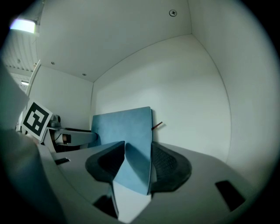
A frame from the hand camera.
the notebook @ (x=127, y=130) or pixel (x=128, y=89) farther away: pixel (x=128, y=89)
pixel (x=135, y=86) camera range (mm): 129
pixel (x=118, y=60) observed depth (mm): 167
